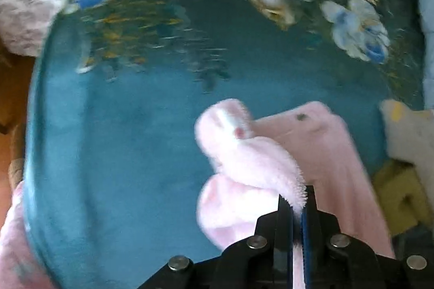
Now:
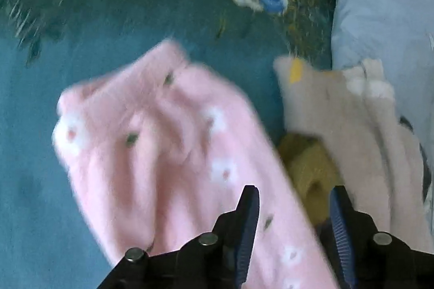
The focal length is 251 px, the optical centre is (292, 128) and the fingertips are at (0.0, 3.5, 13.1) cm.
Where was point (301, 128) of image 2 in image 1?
[399, 157]
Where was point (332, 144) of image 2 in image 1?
[421, 170]
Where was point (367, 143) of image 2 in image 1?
out of view
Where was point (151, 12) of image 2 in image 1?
[291, 62]
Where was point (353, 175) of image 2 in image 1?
out of view
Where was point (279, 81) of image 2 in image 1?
[384, 120]
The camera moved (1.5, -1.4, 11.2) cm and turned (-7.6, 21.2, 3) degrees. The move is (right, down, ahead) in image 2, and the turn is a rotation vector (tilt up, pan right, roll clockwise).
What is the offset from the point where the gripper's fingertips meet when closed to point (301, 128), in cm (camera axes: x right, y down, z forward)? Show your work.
Match in image 1: (399, 157)
Lens distortion: too large to triangulate
Depth ≈ 33.1 cm
Right of the camera = (x - centre x) × depth / focal length = (301 - 292) × 33.1 / 251 = 1.2 cm
Down from the camera = (y - centre y) × depth / focal length = (128 - 128) × 33.1 / 251 = 0.0 cm
From the fingertips = (right, down, depth) - fingertips = (1.2, 0.0, 33.1) - (0.0, 3.5, 13.1) = (1.2, -3.5, 20.0) cm
Between the fingers? no
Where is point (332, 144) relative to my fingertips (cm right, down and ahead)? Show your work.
Match in image 1: (421, 170)
Lens distortion: too large to triangulate
Depth ≈ 32.5 cm
Right of the camera = (x - centre x) × depth / focal length = (332 - 292) × 32.5 / 251 = 5.2 cm
Down from the camera = (y - centre y) × depth / focal length = (144 - 128) × 32.5 / 251 = 2.1 cm
From the fingertips = (right, down, depth) - fingertips = (5.2, 2.1, 32.5) - (0.0, 3.5, 13.1) = (5.2, -1.4, 19.4) cm
Between the fingers? no
